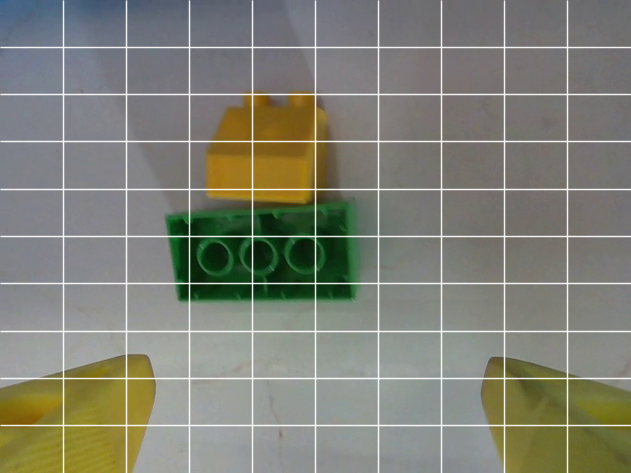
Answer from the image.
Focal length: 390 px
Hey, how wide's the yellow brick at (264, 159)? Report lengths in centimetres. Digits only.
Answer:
4.0
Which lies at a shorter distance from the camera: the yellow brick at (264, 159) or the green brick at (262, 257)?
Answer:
yellow brick
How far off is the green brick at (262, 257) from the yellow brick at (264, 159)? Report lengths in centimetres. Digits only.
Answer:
3.7
